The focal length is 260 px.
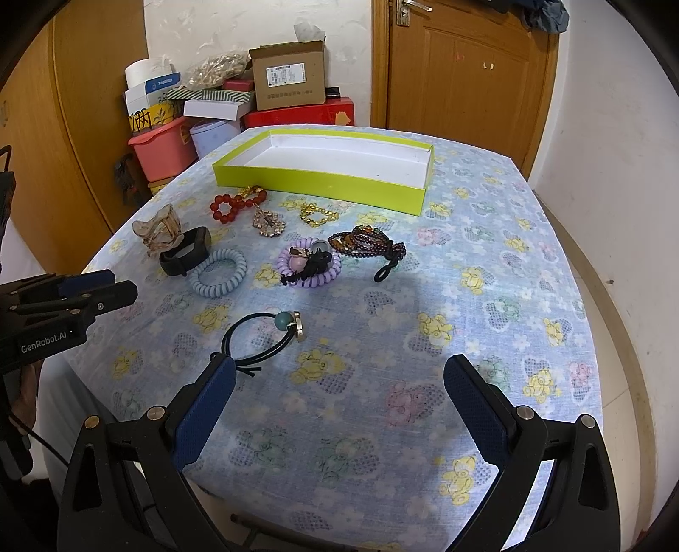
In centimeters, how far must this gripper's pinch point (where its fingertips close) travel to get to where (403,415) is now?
5.5

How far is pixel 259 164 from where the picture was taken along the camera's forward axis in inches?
14.11

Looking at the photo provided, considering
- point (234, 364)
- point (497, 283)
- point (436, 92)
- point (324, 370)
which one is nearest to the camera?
point (234, 364)

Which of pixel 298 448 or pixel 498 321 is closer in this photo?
pixel 298 448

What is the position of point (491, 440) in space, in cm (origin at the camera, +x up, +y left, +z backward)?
(-4.9, -4.8, -6.1)

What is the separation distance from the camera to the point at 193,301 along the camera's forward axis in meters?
0.194

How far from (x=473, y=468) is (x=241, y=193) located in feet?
1.146

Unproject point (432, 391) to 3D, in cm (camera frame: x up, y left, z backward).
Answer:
(-6.6, -5.8, -14.6)

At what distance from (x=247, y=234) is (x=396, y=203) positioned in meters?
0.156

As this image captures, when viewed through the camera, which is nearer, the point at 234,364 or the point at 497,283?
the point at 234,364

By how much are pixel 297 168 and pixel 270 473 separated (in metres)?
0.348

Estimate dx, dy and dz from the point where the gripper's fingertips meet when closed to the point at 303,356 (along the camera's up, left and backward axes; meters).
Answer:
(-0.010, 0.024, -0.036)

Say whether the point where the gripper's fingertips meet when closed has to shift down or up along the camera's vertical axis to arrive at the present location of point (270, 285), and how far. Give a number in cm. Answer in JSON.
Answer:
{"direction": "up", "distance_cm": 3.6}

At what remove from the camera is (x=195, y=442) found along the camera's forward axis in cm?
6.4

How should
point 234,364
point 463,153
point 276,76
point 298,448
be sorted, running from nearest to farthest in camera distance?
point 234,364 < point 298,448 < point 463,153 < point 276,76

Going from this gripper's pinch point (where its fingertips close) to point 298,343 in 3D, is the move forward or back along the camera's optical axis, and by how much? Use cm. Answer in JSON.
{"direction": "forward", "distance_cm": 4.2}

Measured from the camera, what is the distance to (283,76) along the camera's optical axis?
665 mm

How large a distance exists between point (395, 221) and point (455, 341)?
13.9 cm

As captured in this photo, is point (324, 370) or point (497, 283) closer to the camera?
point (324, 370)

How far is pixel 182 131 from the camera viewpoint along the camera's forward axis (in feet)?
2.294

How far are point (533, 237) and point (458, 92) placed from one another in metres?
0.967

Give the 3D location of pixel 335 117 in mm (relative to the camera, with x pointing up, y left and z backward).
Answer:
(599, 10, -797)

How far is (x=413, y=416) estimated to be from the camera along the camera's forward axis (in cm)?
13.7

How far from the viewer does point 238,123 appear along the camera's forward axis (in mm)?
745

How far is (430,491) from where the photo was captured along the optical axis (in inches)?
4.13

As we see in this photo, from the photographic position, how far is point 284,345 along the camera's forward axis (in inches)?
6.03

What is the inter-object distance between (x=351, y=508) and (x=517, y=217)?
343 millimetres
